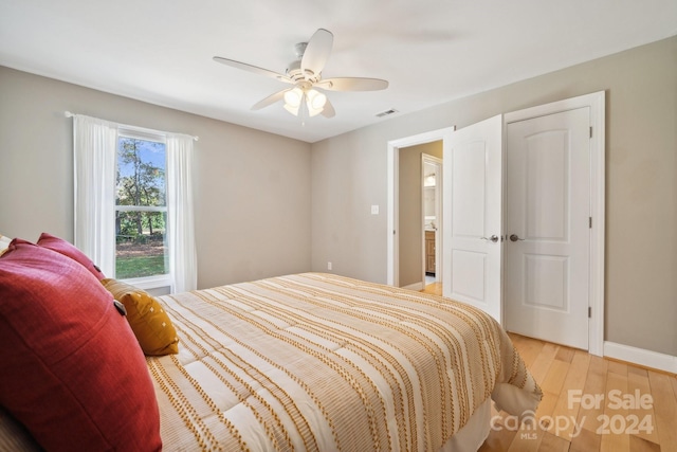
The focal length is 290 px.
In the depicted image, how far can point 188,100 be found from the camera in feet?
10.2

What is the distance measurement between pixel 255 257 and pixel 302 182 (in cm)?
142

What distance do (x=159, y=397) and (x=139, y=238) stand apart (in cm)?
293

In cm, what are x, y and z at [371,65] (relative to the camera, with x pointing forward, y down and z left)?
(246, -138, -29)

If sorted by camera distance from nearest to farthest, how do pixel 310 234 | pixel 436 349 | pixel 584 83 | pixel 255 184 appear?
pixel 436 349 < pixel 584 83 < pixel 255 184 < pixel 310 234

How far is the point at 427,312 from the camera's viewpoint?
1.43 m

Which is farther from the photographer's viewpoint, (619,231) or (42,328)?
(619,231)

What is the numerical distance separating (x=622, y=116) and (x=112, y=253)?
4.63 metres

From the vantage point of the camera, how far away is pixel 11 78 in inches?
95.7

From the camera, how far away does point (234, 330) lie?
4.19ft

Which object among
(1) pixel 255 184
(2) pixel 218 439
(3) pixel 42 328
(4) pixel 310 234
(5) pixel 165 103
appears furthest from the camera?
(4) pixel 310 234

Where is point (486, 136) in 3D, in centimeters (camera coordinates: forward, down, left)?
(273, -86, -141)

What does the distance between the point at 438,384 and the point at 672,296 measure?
2269 millimetres

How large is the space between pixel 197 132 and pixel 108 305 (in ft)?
10.7

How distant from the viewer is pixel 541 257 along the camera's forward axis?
263 centimetres

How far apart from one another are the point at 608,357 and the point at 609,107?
2000mm

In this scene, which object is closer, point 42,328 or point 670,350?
point 42,328

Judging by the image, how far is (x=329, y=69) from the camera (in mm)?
2529

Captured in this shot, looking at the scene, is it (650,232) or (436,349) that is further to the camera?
(650,232)

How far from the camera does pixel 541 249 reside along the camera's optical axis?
2623 mm

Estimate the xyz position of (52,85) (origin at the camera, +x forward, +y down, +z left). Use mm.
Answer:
(2605, -1281, 2605)

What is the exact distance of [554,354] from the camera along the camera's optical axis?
7.82 feet

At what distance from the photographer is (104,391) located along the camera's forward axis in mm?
557
